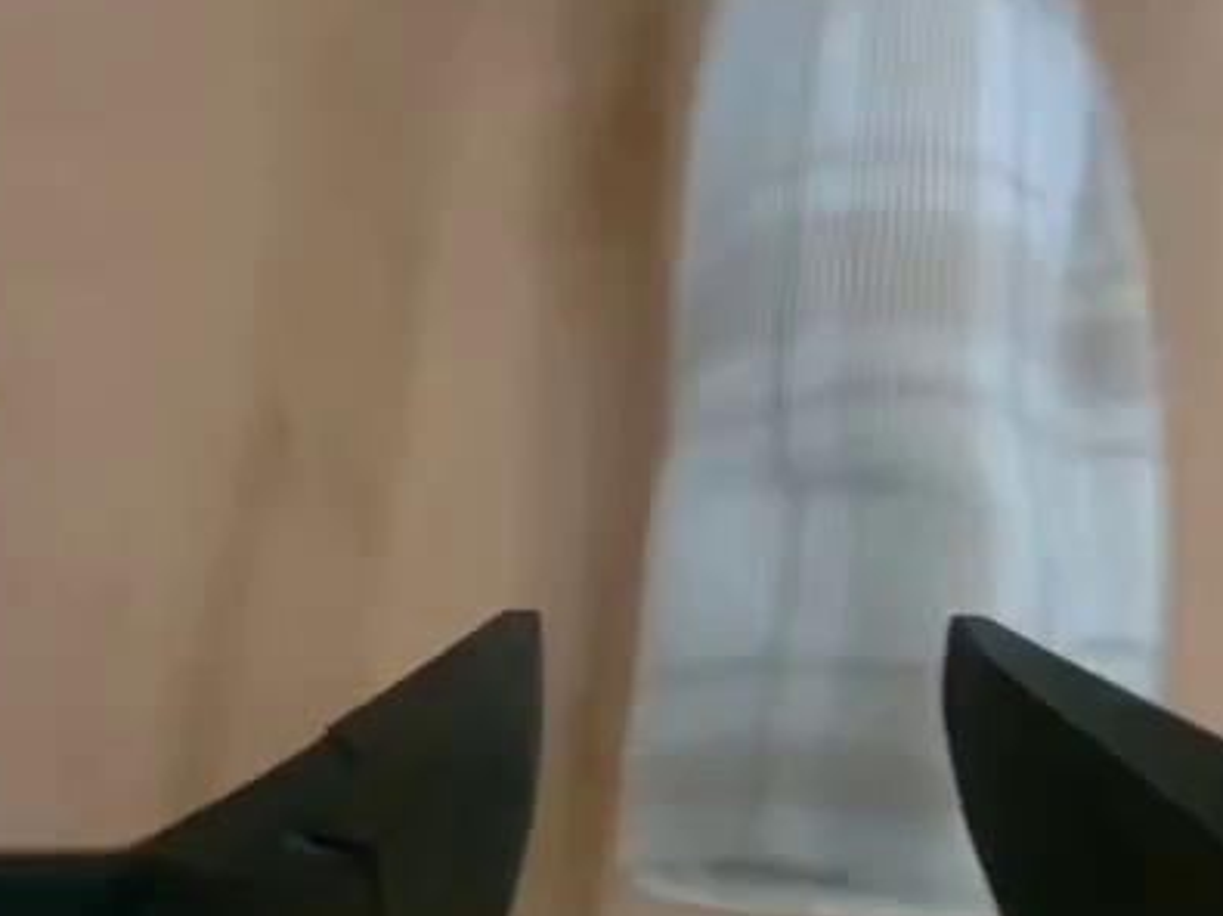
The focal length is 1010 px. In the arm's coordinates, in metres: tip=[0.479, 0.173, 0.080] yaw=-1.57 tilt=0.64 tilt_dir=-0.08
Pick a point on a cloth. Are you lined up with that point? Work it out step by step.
Cloth: pixel (908, 484)
Going straight down, the gripper lands at: (704, 679)
Gap right in the image: about 0.030 m
Gap up in the image: about 0.029 m
Image right, in the arm's axes = (cos(yaw), sin(yaw)) = (cos(-1.57), sin(-1.57)) = (0.001, -1.000)
Image up, in the arm's axes = (-sin(yaw), cos(yaw)) = (1.000, 0.001)
Move = gap right * image right + gap up * image up = 0.030 * (0.001, -1.000) + 0.029 * (1.000, 0.001) = (0.029, -0.030) m
Goal = tip + move = (0.479, 0.173) + (0.029, -0.030) = (0.508, 0.143) m
Distance to move = sqrt(0.029^2 + (-0.030)^2) = 0.042 m
Lined up (within 0.02 m)? 0.042 >= 0.02, so no
